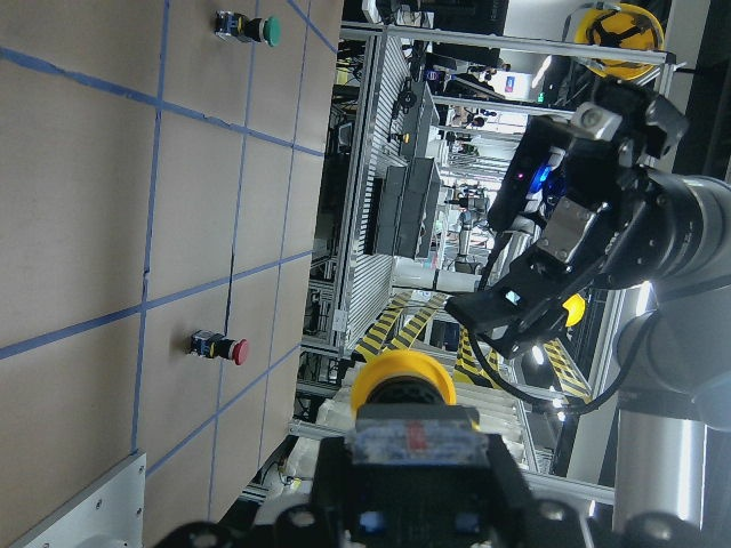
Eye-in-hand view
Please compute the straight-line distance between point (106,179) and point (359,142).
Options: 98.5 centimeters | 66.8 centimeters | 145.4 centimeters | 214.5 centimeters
145.4 centimeters
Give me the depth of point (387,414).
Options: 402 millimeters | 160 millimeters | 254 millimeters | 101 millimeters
160 millimeters
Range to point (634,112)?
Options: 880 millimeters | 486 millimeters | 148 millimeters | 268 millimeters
268 millimeters
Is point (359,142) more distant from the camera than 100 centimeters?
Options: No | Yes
Yes
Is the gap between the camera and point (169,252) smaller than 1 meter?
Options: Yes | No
Yes
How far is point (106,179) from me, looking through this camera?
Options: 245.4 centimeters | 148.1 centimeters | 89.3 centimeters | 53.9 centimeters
53.9 centimeters
